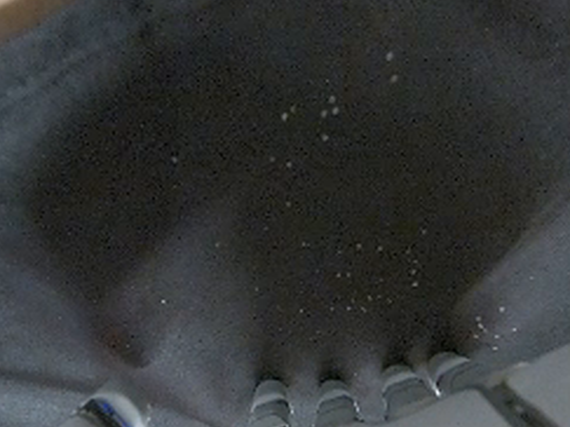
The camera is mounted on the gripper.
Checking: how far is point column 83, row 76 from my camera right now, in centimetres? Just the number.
8.9

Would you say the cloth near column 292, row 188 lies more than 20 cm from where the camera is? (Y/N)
N

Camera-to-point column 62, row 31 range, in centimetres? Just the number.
8.7

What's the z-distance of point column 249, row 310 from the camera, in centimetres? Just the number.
13.1

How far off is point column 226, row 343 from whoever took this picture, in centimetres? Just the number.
13.7

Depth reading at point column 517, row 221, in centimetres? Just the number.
11.9

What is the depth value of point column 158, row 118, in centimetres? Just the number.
9.5

